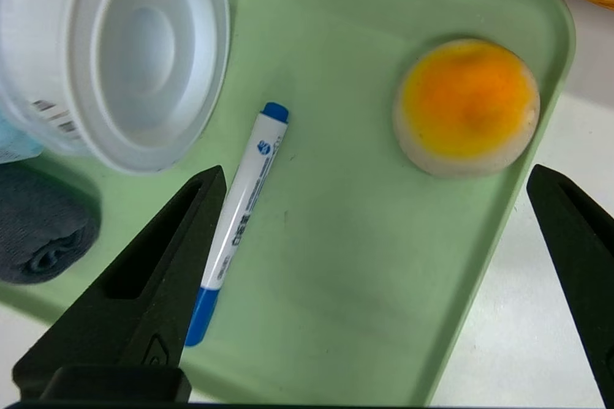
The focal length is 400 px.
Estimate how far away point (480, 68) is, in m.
0.182
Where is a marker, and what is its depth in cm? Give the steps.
Pixel: (239, 211)
Edges: (185, 347), (278, 104)
Span in pixels = √((278 - 185)² + (347 - 104)²) = 260 px
True span ≈ 14.7 cm
Distance = focal length · true span / span in pixels = 400 · 14.7 / 260 = 22.6 cm
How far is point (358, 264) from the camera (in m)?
0.227
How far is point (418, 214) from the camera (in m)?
0.222
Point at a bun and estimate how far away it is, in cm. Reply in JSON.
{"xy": [466, 108], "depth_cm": 18.5}
